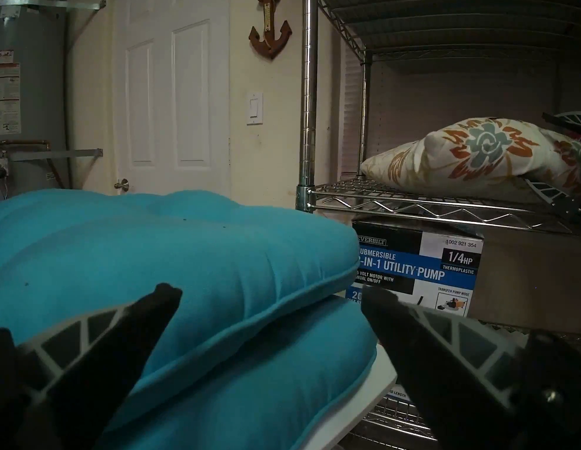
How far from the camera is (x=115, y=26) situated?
50.85 inches

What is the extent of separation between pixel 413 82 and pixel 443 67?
9.7cm

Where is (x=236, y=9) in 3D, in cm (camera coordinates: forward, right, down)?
(97.6, -19.5, -80.8)

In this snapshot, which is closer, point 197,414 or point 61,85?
point 197,414

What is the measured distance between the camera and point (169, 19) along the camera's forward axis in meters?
1.146

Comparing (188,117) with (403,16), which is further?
(188,117)

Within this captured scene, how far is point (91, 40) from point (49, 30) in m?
0.258

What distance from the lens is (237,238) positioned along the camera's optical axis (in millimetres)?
208

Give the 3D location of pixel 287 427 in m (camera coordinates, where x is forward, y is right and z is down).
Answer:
(0.195, -0.001, 0.147)

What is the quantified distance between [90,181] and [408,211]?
70.31 inches

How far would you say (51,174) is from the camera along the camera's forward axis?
136.3cm

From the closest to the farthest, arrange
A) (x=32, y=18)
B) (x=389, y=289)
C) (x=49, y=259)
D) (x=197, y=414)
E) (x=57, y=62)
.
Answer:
(x=49, y=259)
(x=197, y=414)
(x=389, y=289)
(x=32, y=18)
(x=57, y=62)

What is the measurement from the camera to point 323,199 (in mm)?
480

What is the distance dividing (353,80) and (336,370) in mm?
889

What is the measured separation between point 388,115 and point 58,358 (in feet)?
3.382

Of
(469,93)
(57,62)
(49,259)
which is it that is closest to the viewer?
(49,259)

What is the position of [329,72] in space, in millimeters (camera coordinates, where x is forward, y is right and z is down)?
(894, 131, -491)

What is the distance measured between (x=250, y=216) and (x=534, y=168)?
1.187ft

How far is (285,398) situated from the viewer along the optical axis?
0.205 m

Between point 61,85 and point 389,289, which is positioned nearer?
point 389,289

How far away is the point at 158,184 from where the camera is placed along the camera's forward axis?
4.466ft

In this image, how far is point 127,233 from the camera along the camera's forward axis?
16.4cm

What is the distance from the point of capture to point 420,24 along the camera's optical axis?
561 mm
